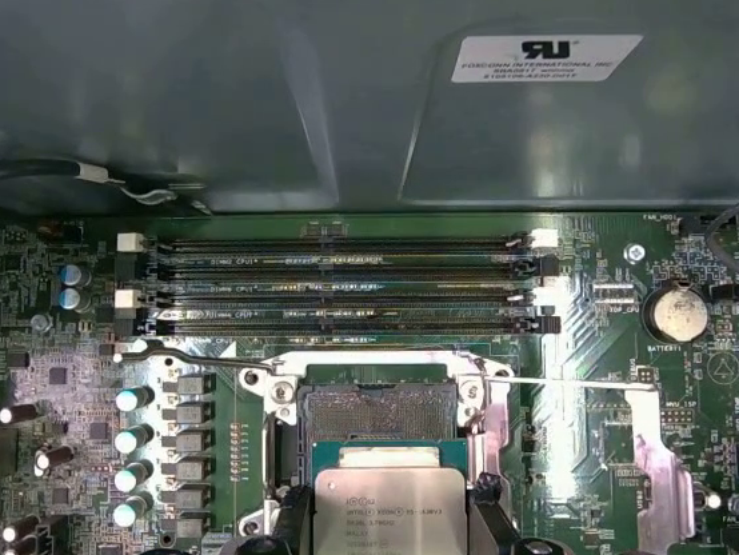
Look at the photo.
Prompt: Distance from camera to the point at (310,346): does it exceed 0.08 m?
Response: Yes

Prompt: In this picture, how far from the camera is the cpu seen at (390,536)?
Response: Around 0.147 m

Prompt: Looking at this photo, what's the depth of the point at (130,399)?
Response: Around 0.190 m

Prompt: Distance of the point at (199,263) from the lens?
Response: Around 0.202 m

Prompt: Is the point at (36,198) or is the point at (479,12) the farther one from the camera?
Response: The point at (36,198)

